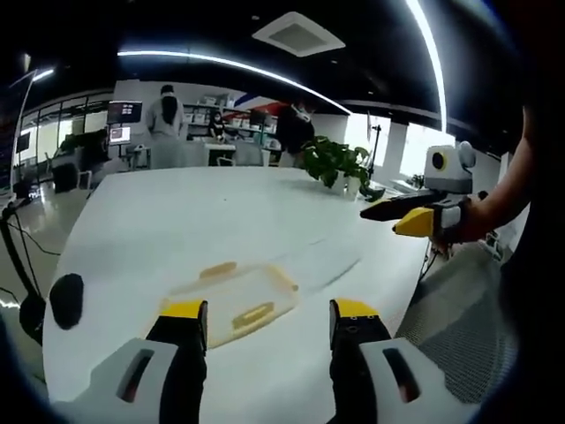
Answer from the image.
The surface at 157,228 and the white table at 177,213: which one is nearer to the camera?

The surface at 157,228

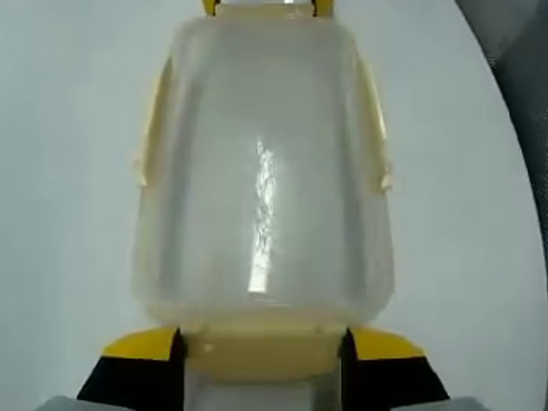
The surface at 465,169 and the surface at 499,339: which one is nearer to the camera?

The surface at 499,339

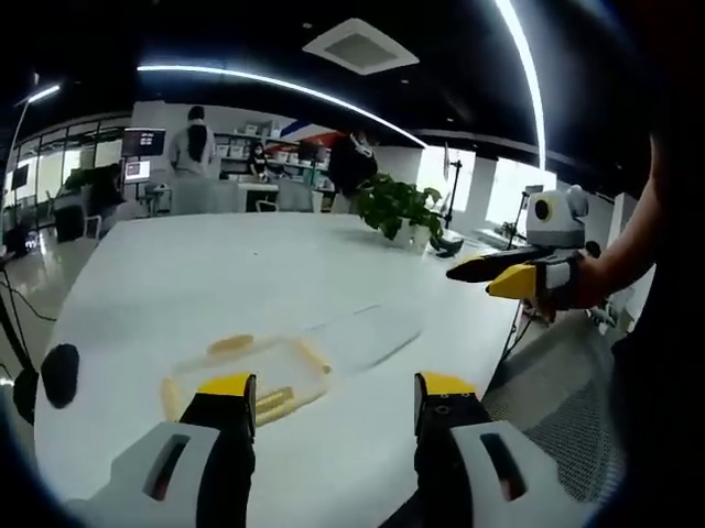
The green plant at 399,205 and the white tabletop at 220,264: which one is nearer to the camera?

The white tabletop

